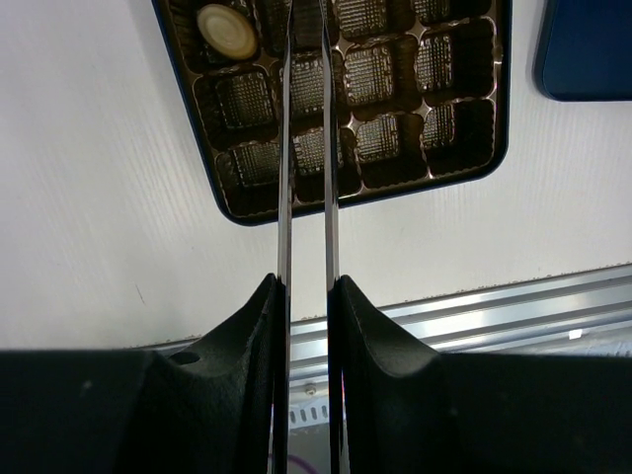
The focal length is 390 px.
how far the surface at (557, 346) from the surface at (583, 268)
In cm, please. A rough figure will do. ~9 cm
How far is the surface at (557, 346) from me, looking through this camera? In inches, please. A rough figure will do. ~15 in
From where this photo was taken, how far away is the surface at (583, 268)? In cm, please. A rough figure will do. ~35 cm
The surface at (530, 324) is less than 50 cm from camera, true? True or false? true
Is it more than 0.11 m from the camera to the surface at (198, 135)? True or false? true
